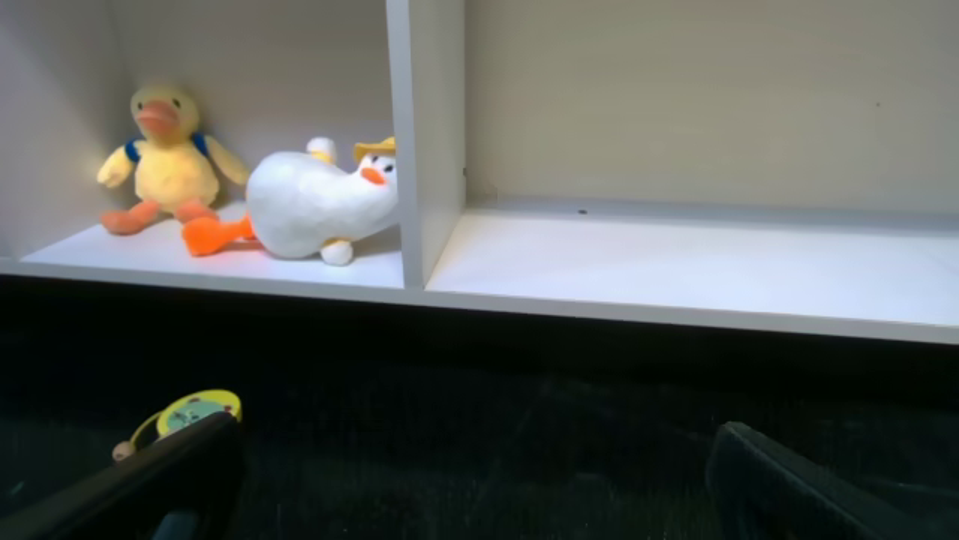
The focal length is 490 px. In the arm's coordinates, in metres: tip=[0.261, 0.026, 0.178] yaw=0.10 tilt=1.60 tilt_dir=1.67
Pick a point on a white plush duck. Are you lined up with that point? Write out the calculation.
White plush duck: pixel (318, 207)
Where the gripper would land if lowered vertically: below the picture
Gap right in the picture: about -0.114 m
Gap up in the picture: about 0.243 m
Picture right, in the arm's axes = (cos(yaw), sin(yaw)) = (cos(0.10), sin(0.10)) = (0.995, 0.100)
Picture up, in the arm's axes = (-sin(yaw), cos(yaw)) = (-0.100, 0.995)
Move = gap right * picture right + gap up * picture up = -0.114 * (0.995, 0.100) + 0.243 * (-0.100, 0.995) = (-0.138, 0.230) m
Target = tip + move = (0.261, 0.026) + (-0.138, 0.230) = (0.123, 0.256) m
Distance to move = sqrt((-0.138)^2 + 0.230^2) = 0.268 m
Lined up (within 0.02 m)? 0.268 >= 0.02, so no
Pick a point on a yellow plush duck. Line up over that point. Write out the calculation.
Yellow plush duck: pixel (171, 156)
Where the gripper would land if lowered vertically: below the picture
Gap right in the picture: about -0.269 m
Gap up in the picture: about 0.338 m
Picture right, in the arm's axes = (cos(yaw), sin(yaw)) = (cos(0.10), sin(0.10)) = (0.995, 0.100)
Picture up, in the arm's axes = (-sin(yaw), cos(yaw)) = (-0.100, 0.995)
Move = gap right * picture right + gap up * picture up = -0.269 * (0.995, 0.100) + 0.338 * (-0.100, 0.995) = (-0.301, 0.309) m
Target = tip + move = (0.261, 0.026) + (-0.301, 0.309) = (-0.040, 0.335) m
Distance to move = sqrt((-0.301)^2 + 0.309^2) = 0.431 m
Lined up before the move (within 0.02 m)? 0.431 >= 0.02, so no
